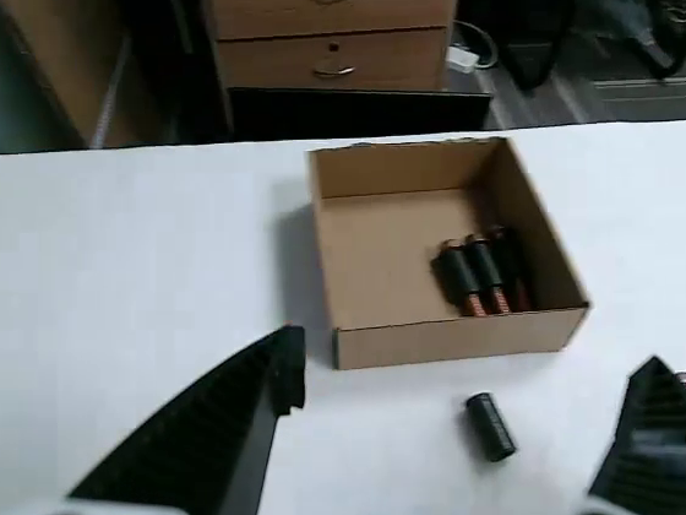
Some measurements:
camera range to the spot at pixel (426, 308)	36 centimetres
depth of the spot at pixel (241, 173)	42 centimetres
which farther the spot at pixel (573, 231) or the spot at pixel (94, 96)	the spot at pixel (94, 96)
